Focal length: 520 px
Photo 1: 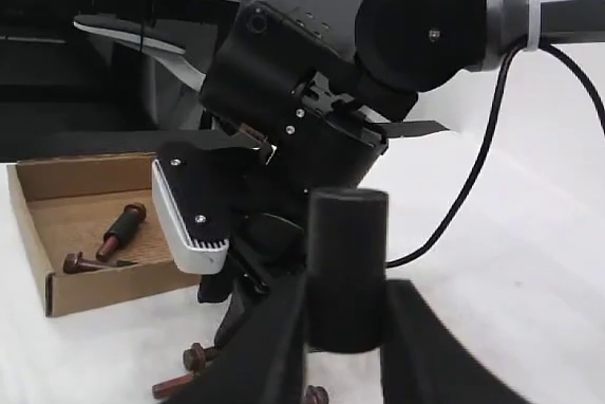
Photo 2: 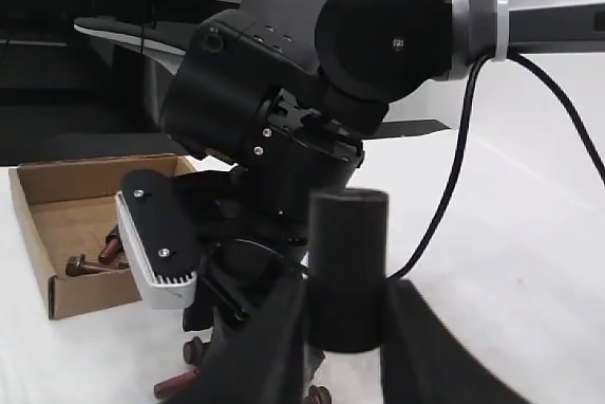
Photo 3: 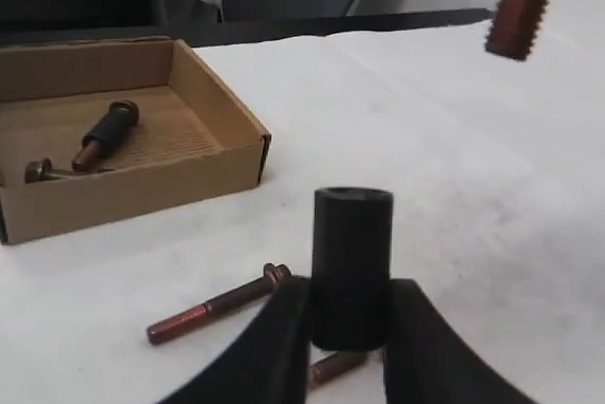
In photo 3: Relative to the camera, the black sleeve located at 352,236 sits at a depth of 11.1 cm.
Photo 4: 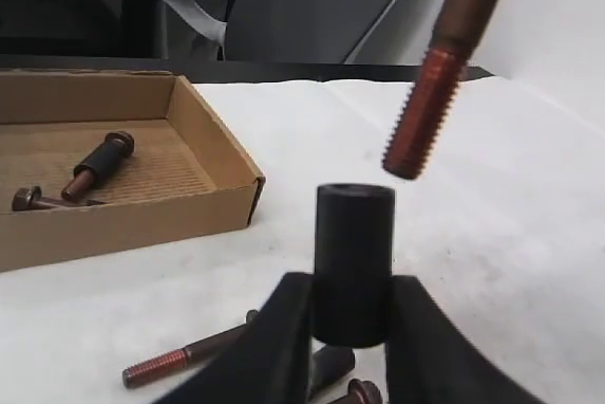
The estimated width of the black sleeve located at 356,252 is 1.7 cm.
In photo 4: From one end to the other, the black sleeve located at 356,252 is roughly 3.5 cm.
